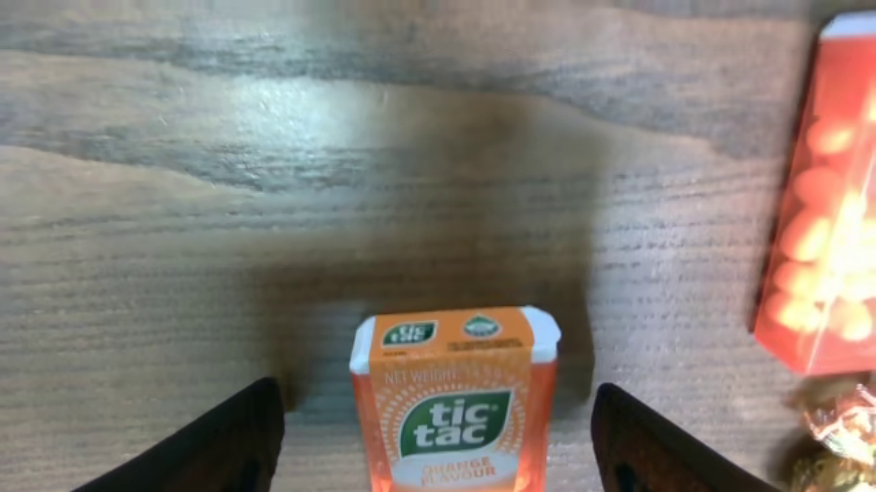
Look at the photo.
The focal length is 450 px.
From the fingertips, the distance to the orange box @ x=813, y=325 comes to 3.0 in.
